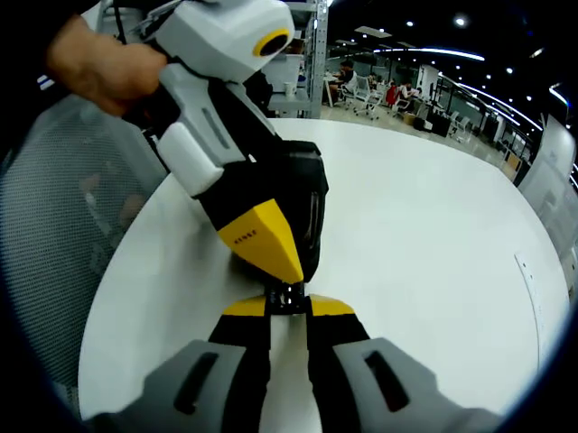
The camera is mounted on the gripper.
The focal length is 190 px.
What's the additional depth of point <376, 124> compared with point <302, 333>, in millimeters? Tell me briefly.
Roughly 2791 millimeters.
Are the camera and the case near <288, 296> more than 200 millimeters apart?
No
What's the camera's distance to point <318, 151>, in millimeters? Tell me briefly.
About 121 millimeters from the camera.
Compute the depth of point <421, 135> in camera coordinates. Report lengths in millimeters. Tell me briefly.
Looks like 2789 millimeters.
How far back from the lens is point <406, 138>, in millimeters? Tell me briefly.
Somewhere near 430 millimeters.
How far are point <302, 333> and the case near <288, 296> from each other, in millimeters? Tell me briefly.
About 29 millimeters apart.
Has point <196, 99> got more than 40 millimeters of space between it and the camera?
Yes
